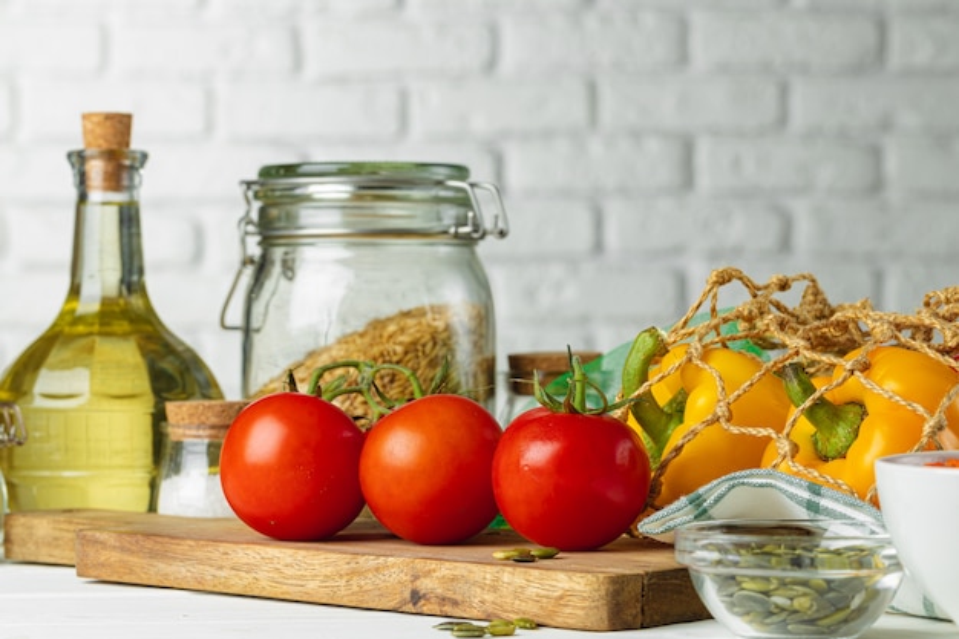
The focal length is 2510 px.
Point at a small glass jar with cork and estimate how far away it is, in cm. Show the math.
Location: (193, 458)
Endpoints: (186, 515), (202, 400)
Span in pixels = sqrt((202 - 186)^2 + (515 - 400)^2) = 116 px
Real span ≈ 6.1 cm
Distance = focal length * real span / span in pixels = 2510 * 6.1 / 116 = 132.0 cm
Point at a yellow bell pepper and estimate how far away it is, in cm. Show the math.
Location: (699, 409)
Endpoints: (625, 363), (762, 451)
Span in pixels = sqrt((762 - 625)^2 + (451 - 363)^2) = 163 px
Real span ≈ 7.7 cm
Distance = focal length * real span / span in pixels = 2510 * 7.7 / 163 = 118.6 cm
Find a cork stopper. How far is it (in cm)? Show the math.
Location: (541, 368)
Endpoints: (510, 376), (599, 353)
Span in pixels = sqrt((599 - 510)^2 + (376 - 353)^2) = 92 px
Real span ≈ 5.1 cm
Distance = focal length * real span / span in pixels = 2510 * 5.1 / 92 = 139.1 cm
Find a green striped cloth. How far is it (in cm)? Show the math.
Location: (778, 506)
Endpoints: (677, 500), (947, 616)
Span in pixels = sqrt((947 - 677)^2 + (616 - 500)^2) = 294 px
Real span ≈ 13.1 cm
Distance = focal length * real span / span in pixels = 2510 * 13.1 / 294 = 111.8 cm
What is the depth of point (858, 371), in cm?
114.4
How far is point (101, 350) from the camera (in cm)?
138.2
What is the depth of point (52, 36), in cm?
184.2
